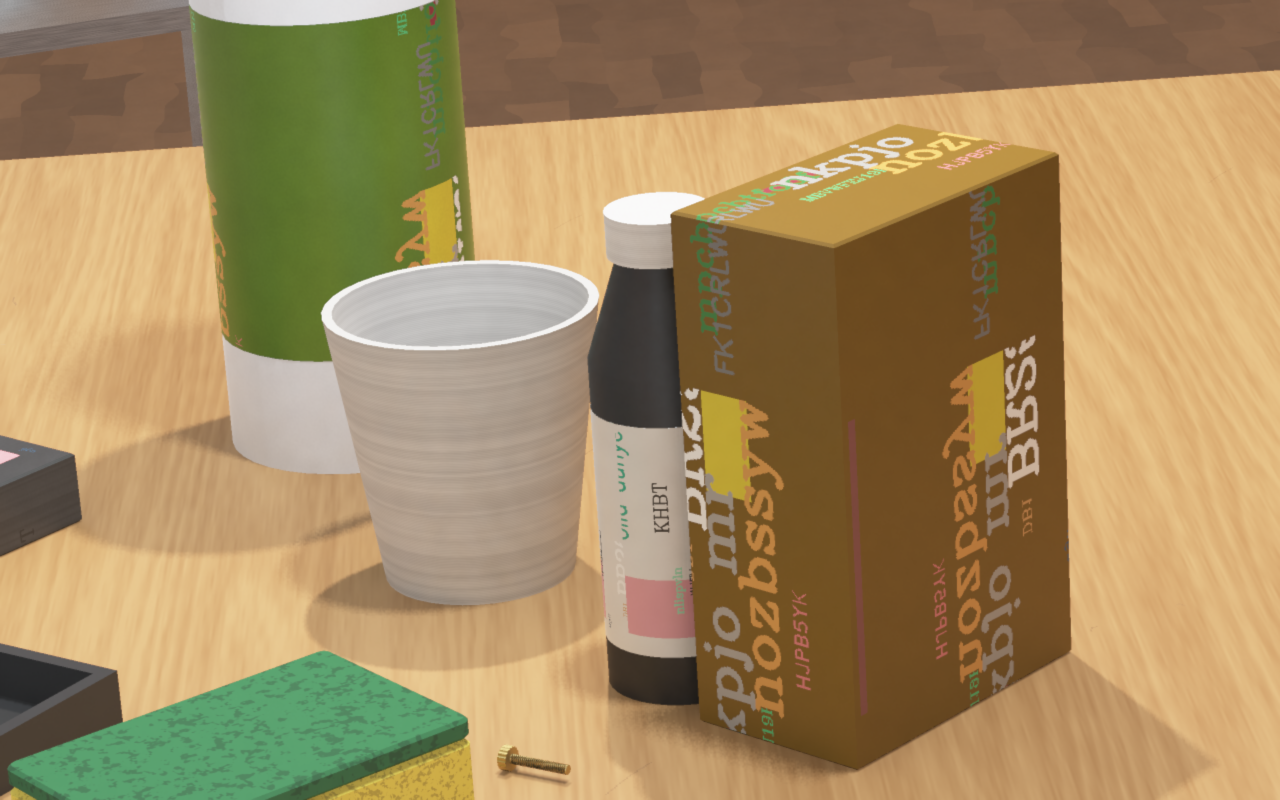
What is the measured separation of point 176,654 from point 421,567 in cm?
8.0

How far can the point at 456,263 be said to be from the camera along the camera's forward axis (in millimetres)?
1279

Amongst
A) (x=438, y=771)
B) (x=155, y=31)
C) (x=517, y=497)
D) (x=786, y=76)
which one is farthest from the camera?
(x=786, y=76)

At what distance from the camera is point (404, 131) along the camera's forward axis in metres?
1.325

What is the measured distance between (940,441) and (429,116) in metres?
0.285

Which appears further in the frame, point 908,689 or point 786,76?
point 786,76

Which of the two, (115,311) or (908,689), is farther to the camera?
(115,311)

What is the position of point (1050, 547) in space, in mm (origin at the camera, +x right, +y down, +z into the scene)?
(118, 42, 1164)

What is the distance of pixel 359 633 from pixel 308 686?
11.8 cm

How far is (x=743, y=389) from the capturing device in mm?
1101

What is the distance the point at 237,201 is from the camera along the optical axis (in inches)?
52.65

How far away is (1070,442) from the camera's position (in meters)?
1.344

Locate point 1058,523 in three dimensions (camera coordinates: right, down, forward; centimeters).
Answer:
(12.0, 3.6, 116.4)

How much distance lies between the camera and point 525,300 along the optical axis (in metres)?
1.275

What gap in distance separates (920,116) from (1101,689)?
0.600 m

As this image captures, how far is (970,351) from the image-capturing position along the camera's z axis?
3.664ft

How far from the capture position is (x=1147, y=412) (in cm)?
136.6

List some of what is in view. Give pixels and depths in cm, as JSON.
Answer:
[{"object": "box", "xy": [874, 438], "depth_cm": 109.1}, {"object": "cup", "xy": [468, 422], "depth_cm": 121.3}]
